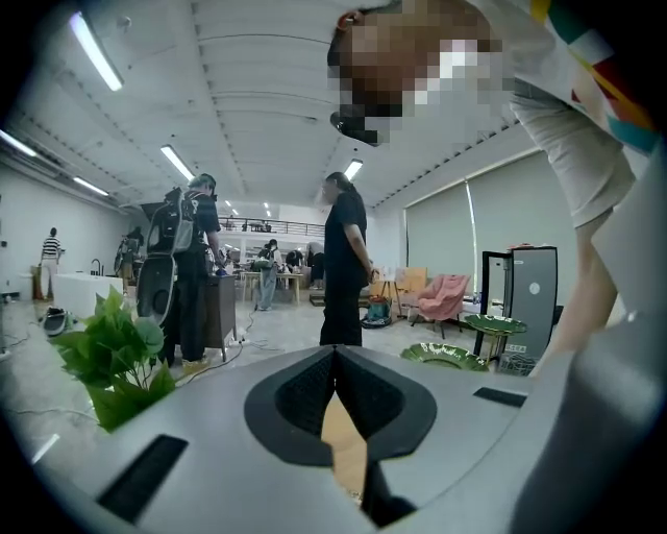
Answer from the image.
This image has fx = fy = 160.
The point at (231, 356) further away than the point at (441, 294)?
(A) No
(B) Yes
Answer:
A
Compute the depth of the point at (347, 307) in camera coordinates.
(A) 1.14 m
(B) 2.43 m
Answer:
A
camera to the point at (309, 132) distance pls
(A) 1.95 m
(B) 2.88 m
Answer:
A
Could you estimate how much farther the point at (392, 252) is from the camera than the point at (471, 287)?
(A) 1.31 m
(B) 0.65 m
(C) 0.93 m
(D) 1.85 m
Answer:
D
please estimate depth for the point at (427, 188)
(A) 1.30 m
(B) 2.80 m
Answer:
B
